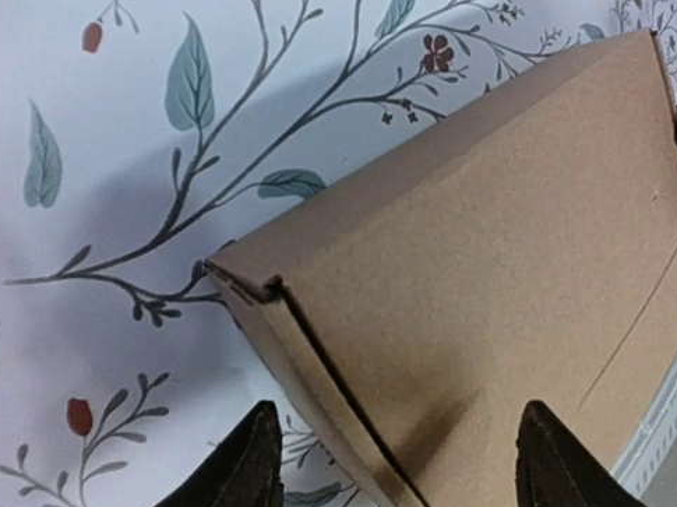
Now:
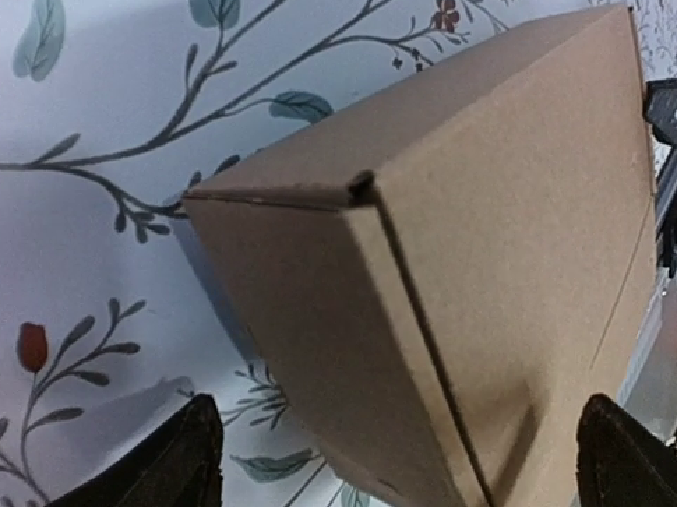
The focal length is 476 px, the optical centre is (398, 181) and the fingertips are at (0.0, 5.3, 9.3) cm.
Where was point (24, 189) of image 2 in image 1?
[54, 295]
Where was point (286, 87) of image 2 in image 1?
[272, 169]
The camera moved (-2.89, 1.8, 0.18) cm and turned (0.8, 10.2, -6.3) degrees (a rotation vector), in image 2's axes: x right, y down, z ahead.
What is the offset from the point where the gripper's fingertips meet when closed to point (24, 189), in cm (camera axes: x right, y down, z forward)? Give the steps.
Same point in image 1: (54, 295)
Lens distortion: too large to triangulate
Depth by eye ≈ 7.7 cm
Right of the camera ≈ -7.7 cm
Down from the camera ≈ 0.2 cm
From the fingertips = (right, down, depth) - fingertips = (-7.7, 0.2, 7.7) - (0.0, 5.3, 9.3) = (-7.7, -5.1, -1.6) cm
Is that point where the fingertips would close? no
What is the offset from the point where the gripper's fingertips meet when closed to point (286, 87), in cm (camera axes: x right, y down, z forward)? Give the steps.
Same point in image 1: (272, 169)
Lens distortion: small
Without the rotation = (272, 169) rotated by (-0.8, -10.2, 6.3) degrees = (178, 156)
Disparity in x = 178 - 286 = -108 px
Pixels from centre = 178 - 398 = -220 px
Depth = (focal length × move right - pixels from centre × move ahead) / disparity = (476 × (-2.89) - (-220) × 0.18) / (-108) = (-1375.64 - (-39.6)) / (-108) = -1336.04 / (-108) = 12.4 cm
Right of the camera = (x - centre x) × depth / focal length = (286 - 398) × 12.4 / 476 = -2.9 cm
Down from the camera = (y - centre y) × depth / focal length = (87 - 181) × 12.4 / 476 = -2.4 cm
From the fingertips = (right, down, depth) - fingertips = (-2.9, -2.4, 12.4) - (0.0, 5.3, 9.3) = (-2.9, -7.7, 3.1) cm
Is that point where the fingertips would close? no
